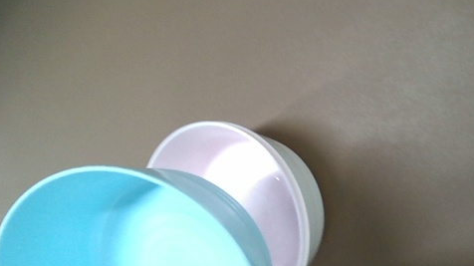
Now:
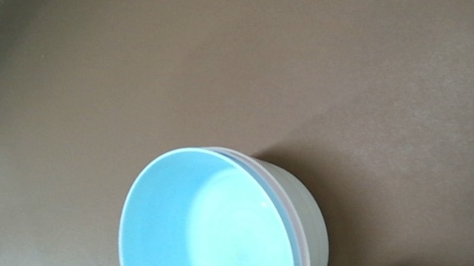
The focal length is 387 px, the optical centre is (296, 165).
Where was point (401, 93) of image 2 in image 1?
[391, 69]
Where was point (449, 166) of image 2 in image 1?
[435, 137]
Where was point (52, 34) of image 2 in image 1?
[41, 13]
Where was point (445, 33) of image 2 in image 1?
[432, 13]
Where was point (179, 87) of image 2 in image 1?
[176, 65]
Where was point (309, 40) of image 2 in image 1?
[303, 19]
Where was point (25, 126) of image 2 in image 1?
[16, 106]
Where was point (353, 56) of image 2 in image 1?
[345, 34]
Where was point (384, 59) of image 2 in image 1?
[375, 37]
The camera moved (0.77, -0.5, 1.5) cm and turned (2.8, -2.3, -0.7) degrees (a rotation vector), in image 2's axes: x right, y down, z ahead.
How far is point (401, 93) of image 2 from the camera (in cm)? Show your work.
Same point in image 1: (391, 69)
Lens distortion: small
With the camera's turn undone = (391, 69) rotated by (-2.8, 2.3, 0.7) degrees = (408, 89)
Disparity in x = 408 - 401 = 7 px, too small to triangulate
Depth ≈ 20.5 cm
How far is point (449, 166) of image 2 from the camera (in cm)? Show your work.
Same point in image 1: (435, 137)
Lens distortion: small
With the camera's turn undone = (435, 137) rotated by (-2.8, 2.3, 0.7) degrees = (453, 157)
Disparity in y = 157 - 166 = -9 px, too small to triangulate
Depth ≈ 19.3 cm
